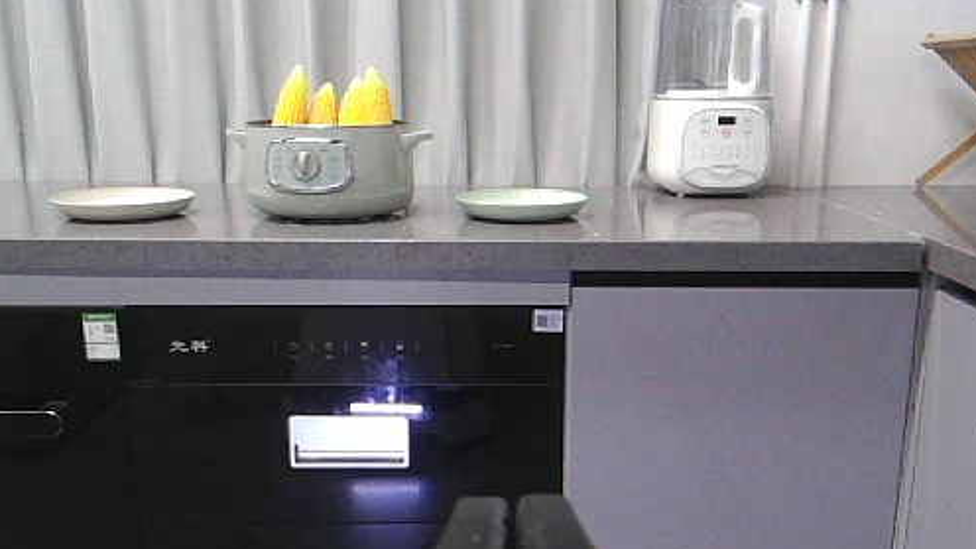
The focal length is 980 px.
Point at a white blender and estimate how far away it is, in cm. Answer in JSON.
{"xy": [709, 115], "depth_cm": 161.9}
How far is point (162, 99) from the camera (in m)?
1.826
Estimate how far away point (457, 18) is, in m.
1.752
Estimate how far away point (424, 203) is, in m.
1.602
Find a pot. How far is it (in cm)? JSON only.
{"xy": [307, 170], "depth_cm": 131.5}
